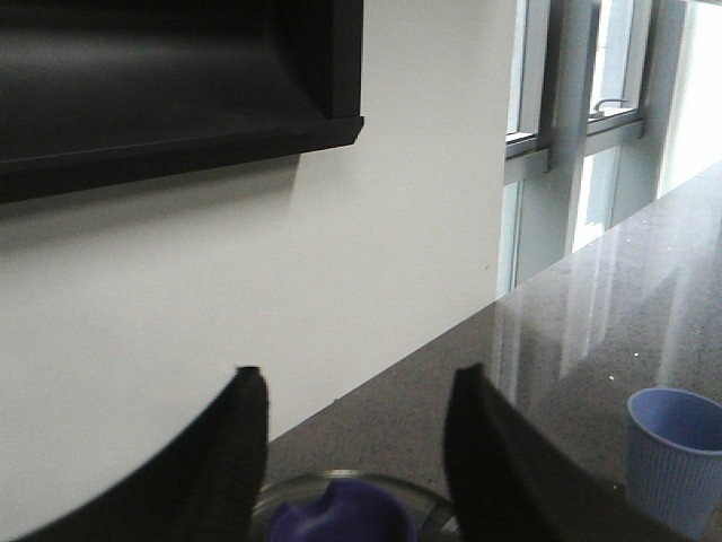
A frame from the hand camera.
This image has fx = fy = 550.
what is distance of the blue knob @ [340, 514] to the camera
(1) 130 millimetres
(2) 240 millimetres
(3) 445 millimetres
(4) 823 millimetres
(2)
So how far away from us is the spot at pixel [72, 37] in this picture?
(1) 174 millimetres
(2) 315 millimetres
(2)
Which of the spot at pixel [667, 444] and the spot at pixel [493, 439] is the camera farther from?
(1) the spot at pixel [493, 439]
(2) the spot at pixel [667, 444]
(2)
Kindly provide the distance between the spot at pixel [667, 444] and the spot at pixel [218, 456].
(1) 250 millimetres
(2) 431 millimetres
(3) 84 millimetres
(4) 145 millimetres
(2)
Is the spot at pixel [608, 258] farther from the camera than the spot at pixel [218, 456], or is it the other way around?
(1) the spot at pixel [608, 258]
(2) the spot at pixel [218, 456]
(1)
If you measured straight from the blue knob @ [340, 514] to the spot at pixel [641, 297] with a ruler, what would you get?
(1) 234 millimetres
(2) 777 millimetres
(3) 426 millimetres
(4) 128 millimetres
(2)
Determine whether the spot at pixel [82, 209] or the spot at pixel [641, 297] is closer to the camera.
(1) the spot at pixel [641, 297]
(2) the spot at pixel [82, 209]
(2)
